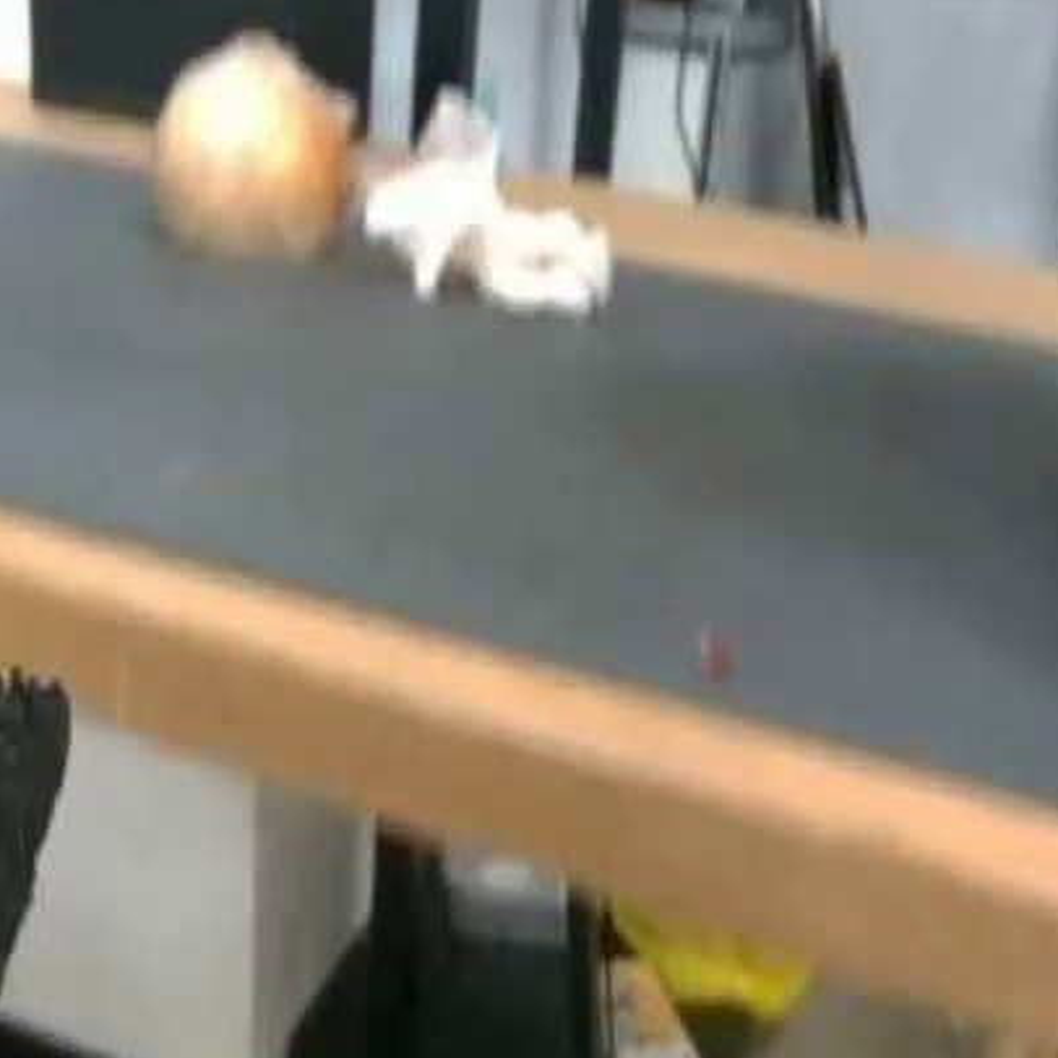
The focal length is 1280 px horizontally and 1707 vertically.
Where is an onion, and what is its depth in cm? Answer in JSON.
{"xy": [254, 134], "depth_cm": 53.9}
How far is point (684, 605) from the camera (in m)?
0.307
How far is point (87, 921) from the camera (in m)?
1.247
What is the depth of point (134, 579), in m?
0.290
